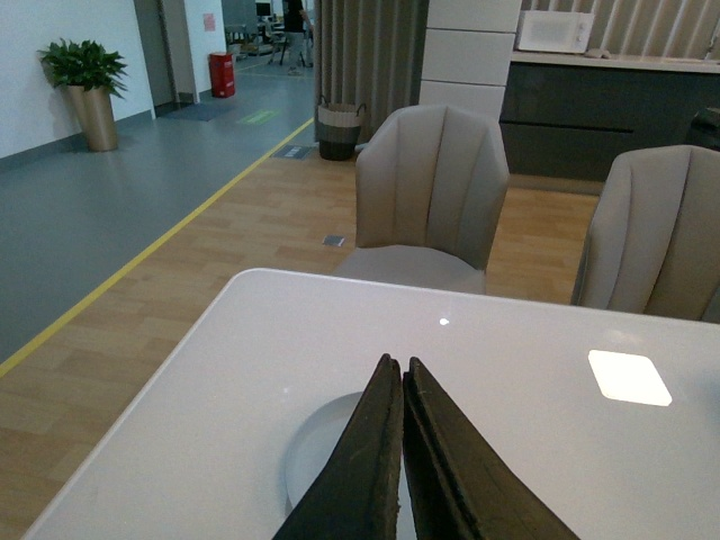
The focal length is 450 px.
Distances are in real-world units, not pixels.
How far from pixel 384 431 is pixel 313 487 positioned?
16mm

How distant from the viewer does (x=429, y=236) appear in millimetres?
1356

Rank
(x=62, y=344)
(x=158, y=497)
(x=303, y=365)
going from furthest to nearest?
(x=62, y=344) > (x=303, y=365) > (x=158, y=497)

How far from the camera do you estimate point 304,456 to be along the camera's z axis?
0.482 metres

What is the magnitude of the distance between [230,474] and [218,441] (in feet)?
0.158

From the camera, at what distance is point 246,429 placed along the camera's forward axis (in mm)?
515

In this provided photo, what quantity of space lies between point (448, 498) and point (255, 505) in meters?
0.431

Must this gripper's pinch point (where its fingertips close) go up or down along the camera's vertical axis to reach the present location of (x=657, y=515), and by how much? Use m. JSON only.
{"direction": "down", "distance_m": 0.215}

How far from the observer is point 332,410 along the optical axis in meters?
0.536

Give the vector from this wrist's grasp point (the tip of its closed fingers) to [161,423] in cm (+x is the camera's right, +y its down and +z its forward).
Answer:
(-24.1, 15.1, 42.1)

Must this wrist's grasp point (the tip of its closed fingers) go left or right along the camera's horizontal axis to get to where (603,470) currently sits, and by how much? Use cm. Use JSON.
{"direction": "right", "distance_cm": 25.6}

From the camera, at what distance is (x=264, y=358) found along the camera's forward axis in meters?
0.628

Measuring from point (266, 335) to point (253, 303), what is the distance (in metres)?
0.094

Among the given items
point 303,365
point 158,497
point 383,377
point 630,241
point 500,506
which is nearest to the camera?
point 500,506

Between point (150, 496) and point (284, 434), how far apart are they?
0.475ft

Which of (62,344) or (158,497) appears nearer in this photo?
(158,497)

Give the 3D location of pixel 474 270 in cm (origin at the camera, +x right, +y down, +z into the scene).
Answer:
(34.5, -1.8, 135.3)

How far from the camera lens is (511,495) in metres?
0.063

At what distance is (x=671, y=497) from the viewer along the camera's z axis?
0.458m

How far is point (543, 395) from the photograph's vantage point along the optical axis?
0.580 metres

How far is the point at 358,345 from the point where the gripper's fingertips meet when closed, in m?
0.564

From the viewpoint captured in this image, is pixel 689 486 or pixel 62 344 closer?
pixel 689 486

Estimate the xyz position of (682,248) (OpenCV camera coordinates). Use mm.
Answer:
(777, -68, 1070)

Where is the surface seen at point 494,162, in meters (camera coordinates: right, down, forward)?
(0.342, -0.289, 1.135)

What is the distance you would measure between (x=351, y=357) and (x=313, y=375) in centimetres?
6.4

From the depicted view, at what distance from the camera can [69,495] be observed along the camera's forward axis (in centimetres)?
44.4
